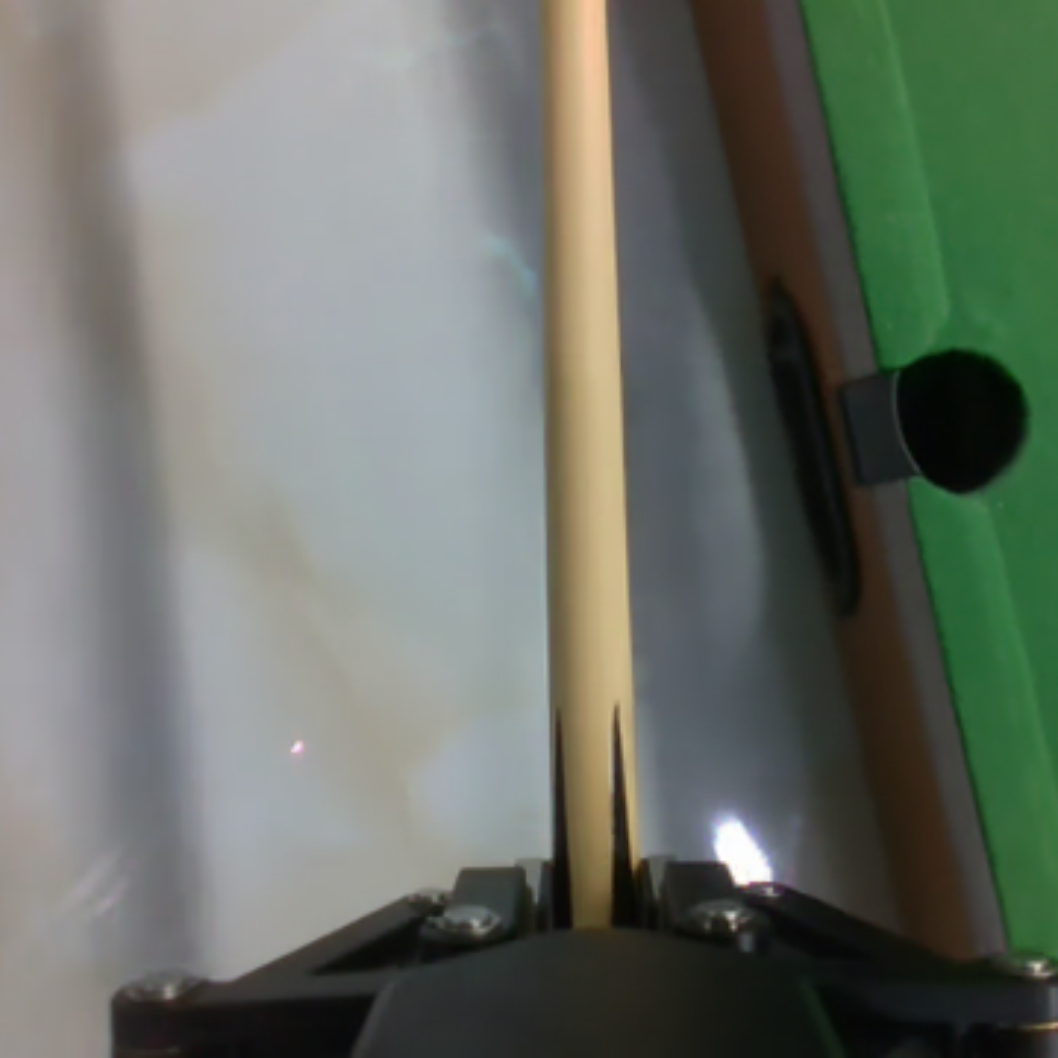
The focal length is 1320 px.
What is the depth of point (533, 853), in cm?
37.2
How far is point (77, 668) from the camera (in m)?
0.359
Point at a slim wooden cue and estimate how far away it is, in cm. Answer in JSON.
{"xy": [586, 465], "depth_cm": 16.5}
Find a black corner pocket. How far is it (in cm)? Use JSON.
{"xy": [956, 386], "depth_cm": 32.2}
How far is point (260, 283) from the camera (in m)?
0.355
